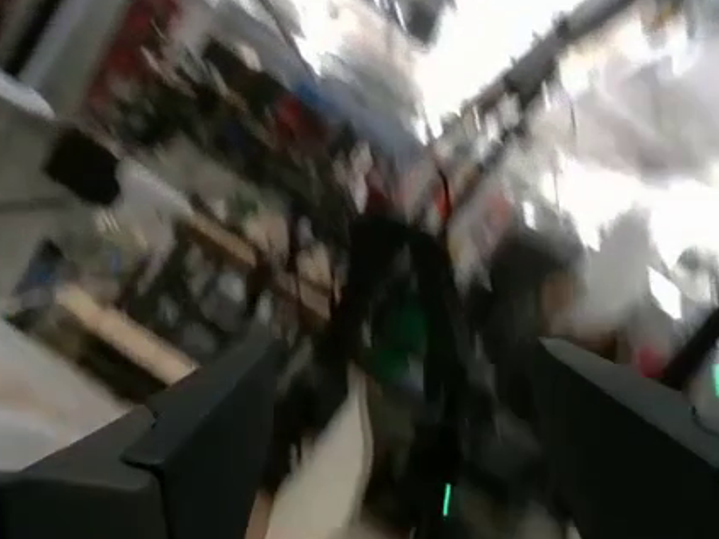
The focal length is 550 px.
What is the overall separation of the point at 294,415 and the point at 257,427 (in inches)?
26.51

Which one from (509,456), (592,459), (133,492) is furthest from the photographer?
(509,456)

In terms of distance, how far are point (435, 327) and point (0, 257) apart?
8.171 ft

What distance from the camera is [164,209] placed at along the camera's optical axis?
24.94 inches

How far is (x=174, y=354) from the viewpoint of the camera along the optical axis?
2.914 ft

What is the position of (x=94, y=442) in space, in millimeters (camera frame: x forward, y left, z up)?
(64, 31, -20)

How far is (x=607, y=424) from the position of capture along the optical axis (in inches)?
3.06

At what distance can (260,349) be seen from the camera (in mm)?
94

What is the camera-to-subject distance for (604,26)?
2298 millimetres

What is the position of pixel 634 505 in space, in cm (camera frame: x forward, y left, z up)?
(7.2, -3.6, -3.1)

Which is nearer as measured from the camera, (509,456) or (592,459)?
(592,459)

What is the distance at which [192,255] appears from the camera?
1.826 metres

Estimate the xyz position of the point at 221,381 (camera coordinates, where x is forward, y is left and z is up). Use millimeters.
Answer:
(81, 20, -17)

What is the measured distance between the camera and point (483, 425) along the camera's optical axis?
583 millimetres

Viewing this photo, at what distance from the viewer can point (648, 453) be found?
6.9 centimetres

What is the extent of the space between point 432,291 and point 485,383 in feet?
0.433

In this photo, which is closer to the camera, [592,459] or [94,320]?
[592,459]

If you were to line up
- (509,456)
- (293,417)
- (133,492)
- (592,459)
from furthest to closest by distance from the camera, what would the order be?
(293,417) > (509,456) > (592,459) > (133,492)

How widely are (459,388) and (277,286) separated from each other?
1.222 metres

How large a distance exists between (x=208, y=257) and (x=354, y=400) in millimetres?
1168

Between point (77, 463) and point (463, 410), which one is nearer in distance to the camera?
point (77, 463)

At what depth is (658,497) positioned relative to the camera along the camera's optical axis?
0.067 metres

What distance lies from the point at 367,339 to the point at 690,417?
2.164 feet
